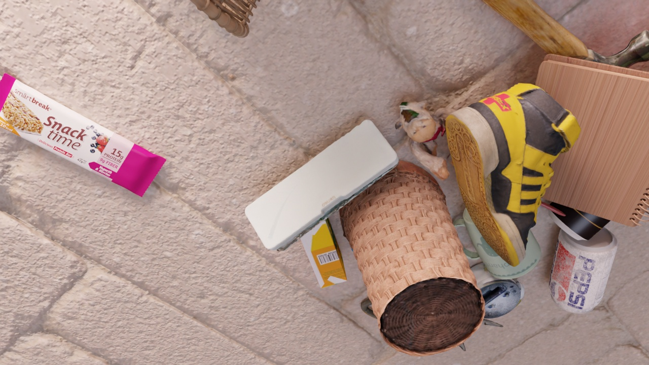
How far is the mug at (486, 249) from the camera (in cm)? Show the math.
Opposite edges: (453, 224), (541, 254)
Actual span ≈ 13.6 cm
Apparent span = √((541 − 453)² + (254 − 224)²) = 93 px
Focal length ≈ 470 px
Depth = focal length × actual span ÷ apparent span = 470 × 13.6 ÷ 93 = 68.7 cm
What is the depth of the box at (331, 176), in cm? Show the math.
Opposite edges: (256, 233), (385, 138)
Actual span ≈ 20.0 cm
Apparent span = √((385 − 256)² + (233 − 138)²) = 160 px
Depth = focal length × actual span ÷ apparent span = 470 × 20.0 ÷ 160 = 58.8 cm
